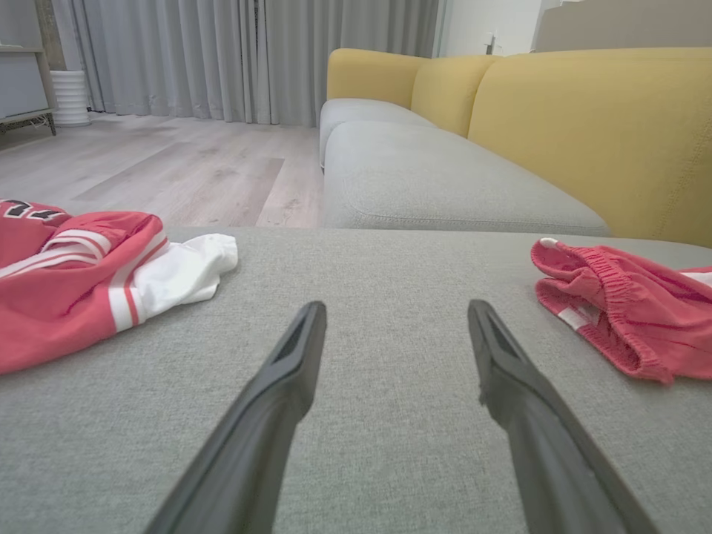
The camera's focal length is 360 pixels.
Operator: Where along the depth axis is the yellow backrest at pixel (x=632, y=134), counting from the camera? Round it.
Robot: 69 cm
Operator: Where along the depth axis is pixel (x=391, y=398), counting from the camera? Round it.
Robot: 21 cm
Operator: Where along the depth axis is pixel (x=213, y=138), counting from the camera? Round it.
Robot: 276 cm
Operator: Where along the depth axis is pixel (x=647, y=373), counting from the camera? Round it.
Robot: 21 cm
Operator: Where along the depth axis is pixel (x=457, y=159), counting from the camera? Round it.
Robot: 93 cm
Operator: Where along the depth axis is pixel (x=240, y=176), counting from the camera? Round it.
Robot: 195 cm
